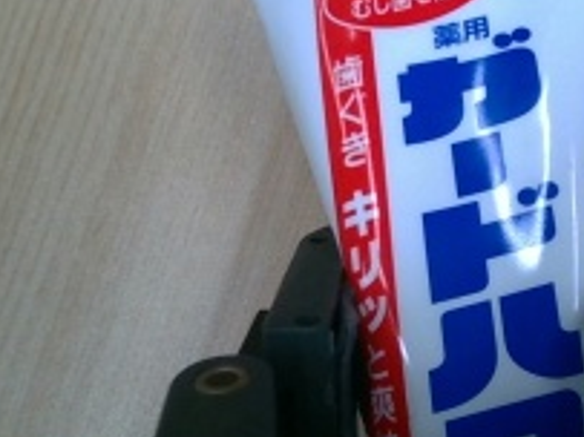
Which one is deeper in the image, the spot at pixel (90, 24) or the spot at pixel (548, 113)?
the spot at pixel (90, 24)
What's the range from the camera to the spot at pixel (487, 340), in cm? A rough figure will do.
7 centimeters
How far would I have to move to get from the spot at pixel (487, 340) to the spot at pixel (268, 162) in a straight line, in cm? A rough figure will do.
6 centimeters
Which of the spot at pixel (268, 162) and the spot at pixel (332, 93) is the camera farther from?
the spot at pixel (268, 162)
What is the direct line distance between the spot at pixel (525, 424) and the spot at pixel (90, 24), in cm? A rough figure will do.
10 centimeters
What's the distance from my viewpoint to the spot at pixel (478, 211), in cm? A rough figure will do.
7 centimeters
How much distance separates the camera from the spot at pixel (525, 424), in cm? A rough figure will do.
7 centimeters
